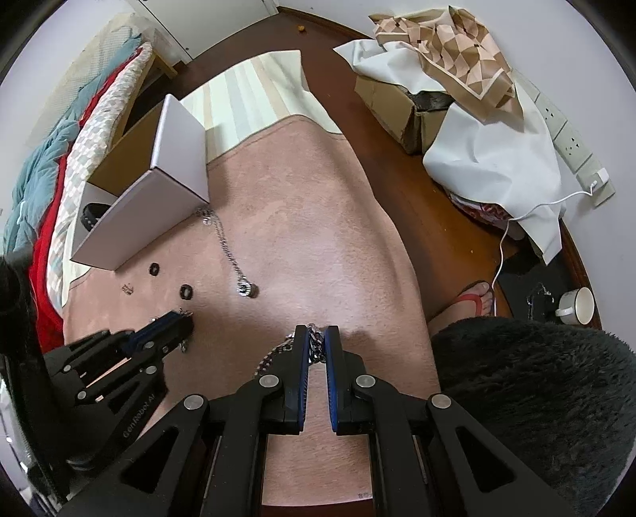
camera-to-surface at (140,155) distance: 0.224 metres
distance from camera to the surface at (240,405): 0.068 metres
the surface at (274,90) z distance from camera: 0.222 metres
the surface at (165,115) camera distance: 0.159 metres
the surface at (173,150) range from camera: 0.164 metres
